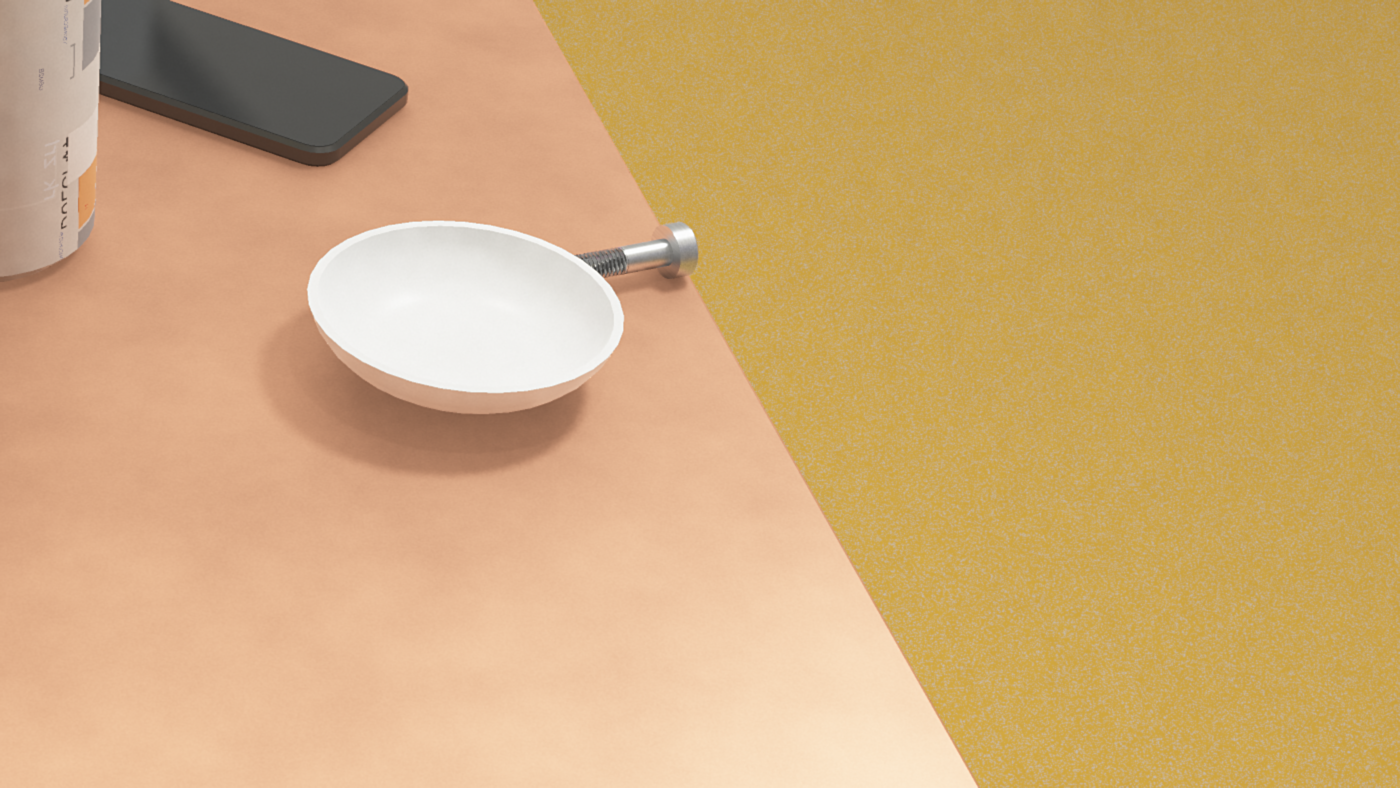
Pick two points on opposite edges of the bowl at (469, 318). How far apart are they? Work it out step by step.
True span ≈ 9.8 cm
Edges: (308, 297), (619, 338)
Span in the image = √((619 − 308)² + (338 − 297)²) = 314 px
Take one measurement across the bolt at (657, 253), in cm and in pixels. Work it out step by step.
True span ≈ 3.9 cm
Edges: (591, 267), (697, 245)
Span in the image = √((697 − 591)² + (267 − 245)²) = 108 px
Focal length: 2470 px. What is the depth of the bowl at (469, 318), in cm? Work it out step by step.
Depth = focal length × true span ÷ span in the image = 2470 × 9.8 ÷ 314 = 77.1 cm
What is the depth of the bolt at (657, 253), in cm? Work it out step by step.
Depth = focal length × true span ÷ span in the image = 2470 × 3.9 ÷ 108 = 89.2 cm
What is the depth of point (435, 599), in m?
0.696
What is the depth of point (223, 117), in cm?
89.0
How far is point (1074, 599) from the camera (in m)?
2.086
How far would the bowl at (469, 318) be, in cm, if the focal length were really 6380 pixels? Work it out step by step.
Depth = focal length × true span ÷ span in the image = 6380 × 9.8 ÷ 314 = 199.1 cm
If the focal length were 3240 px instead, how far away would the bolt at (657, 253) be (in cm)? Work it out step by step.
Depth = focal length × true span ÷ span in the image = 3240 × 3.9 ÷ 108 = 117.0 cm
